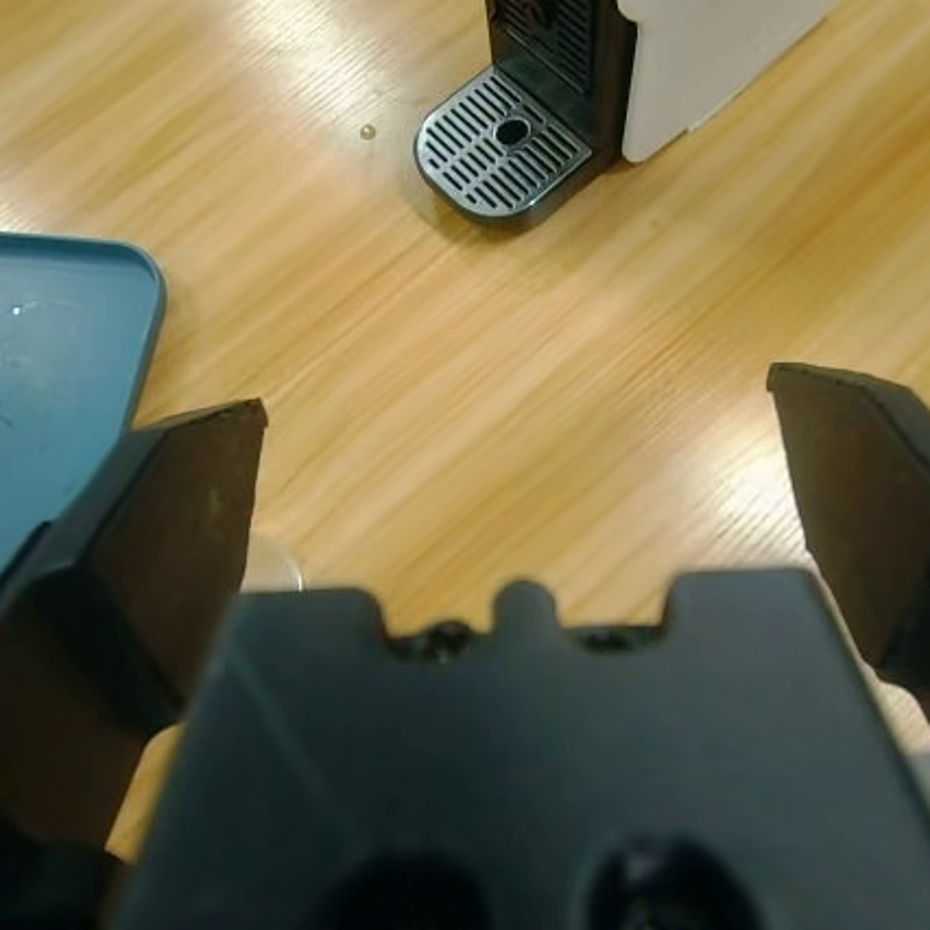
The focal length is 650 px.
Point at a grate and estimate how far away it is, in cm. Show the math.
Pixel: (492, 149)
Edge pixels: (450, 195), (540, 106)
Size in pixels = √((540 - 450)² + (195 - 106)²) = 127 px
Real size ≈ 7.3 cm
Distance = focal length × real size / size in pixels = 650 × 7.3 / 127 = 37.4 cm
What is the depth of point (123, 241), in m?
0.364
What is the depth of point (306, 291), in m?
0.363
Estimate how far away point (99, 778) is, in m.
0.077
